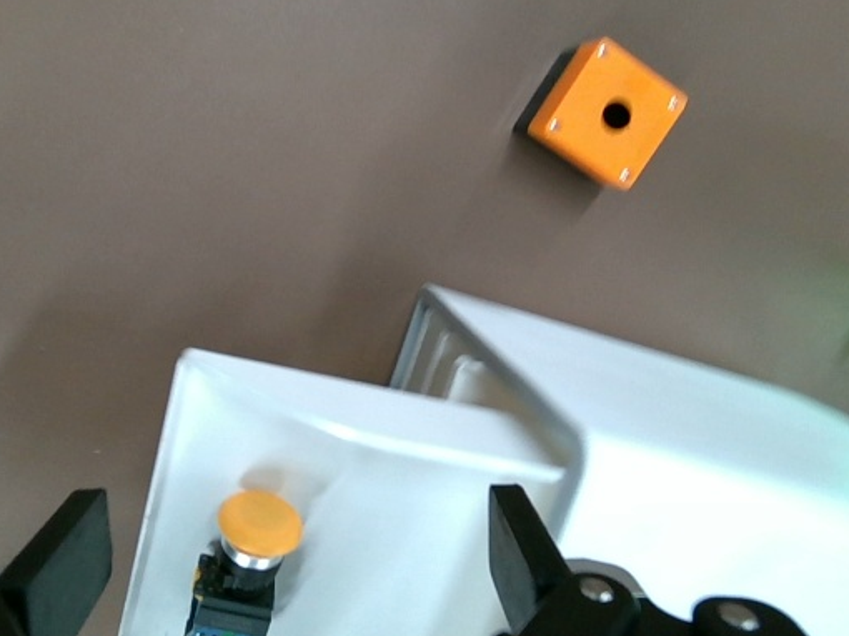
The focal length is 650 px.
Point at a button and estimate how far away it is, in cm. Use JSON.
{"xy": [257, 536], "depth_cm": 28.6}
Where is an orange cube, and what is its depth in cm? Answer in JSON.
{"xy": [605, 112], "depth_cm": 44.2}
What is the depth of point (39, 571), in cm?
11.5
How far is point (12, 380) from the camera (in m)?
0.490
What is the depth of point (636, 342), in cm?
53.8
